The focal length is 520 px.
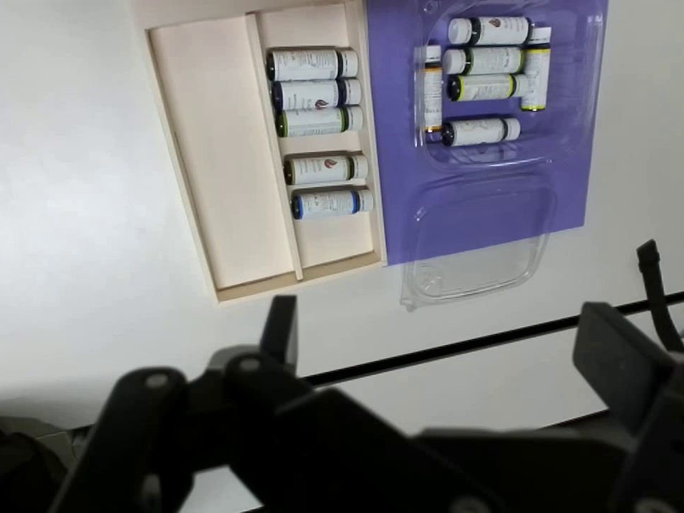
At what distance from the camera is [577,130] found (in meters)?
0.576

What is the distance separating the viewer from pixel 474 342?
2.118 ft

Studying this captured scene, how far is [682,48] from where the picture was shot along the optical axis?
58.1 centimetres

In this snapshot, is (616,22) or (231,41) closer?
(231,41)

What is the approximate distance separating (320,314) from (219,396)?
45.4cm

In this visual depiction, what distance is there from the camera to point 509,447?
0.307 feet

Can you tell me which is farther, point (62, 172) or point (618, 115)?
point (618, 115)

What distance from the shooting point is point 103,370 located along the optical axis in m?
0.515

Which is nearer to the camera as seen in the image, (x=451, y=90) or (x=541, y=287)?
(x=451, y=90)

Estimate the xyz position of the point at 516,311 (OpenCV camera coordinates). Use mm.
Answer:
(215, 68, 646)

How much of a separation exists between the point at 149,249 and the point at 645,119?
55.8cm

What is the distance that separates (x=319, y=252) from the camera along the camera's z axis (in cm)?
53.5

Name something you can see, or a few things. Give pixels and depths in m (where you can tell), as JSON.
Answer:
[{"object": "wooden tray", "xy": [218, 177], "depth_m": 0.477}, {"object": "clear container", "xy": [574, 132]}, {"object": "purple sheet", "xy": [397, 192], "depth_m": 0.538}, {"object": "strap", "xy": [656, 293], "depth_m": 0.701}]

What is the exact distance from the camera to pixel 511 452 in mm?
92

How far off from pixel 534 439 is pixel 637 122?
2.019 ft

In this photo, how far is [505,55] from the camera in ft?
1.631

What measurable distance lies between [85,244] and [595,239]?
568mm

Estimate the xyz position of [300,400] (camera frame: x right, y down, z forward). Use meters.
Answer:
(-0.008, 0.027, 0.096)
